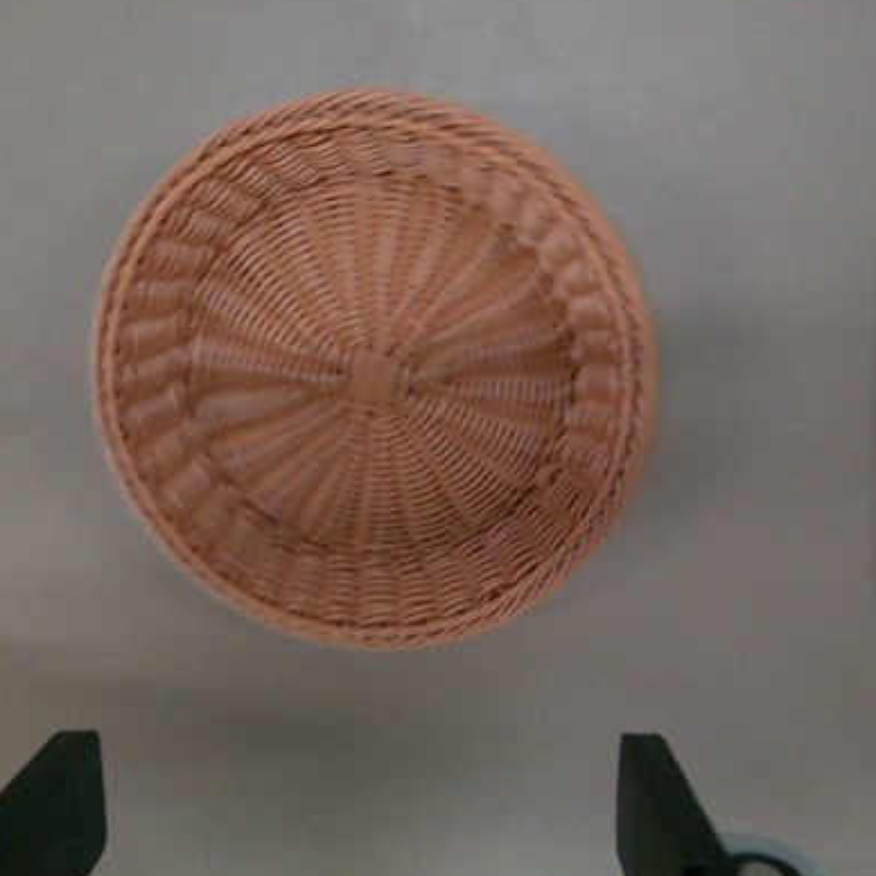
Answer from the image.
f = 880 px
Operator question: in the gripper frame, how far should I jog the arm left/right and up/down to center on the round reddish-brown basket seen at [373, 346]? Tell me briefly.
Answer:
Shift 1.9 cm to the left and 6.3 cm up.
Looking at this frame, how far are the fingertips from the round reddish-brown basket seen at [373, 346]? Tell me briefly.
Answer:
34.7 cm, roughly.
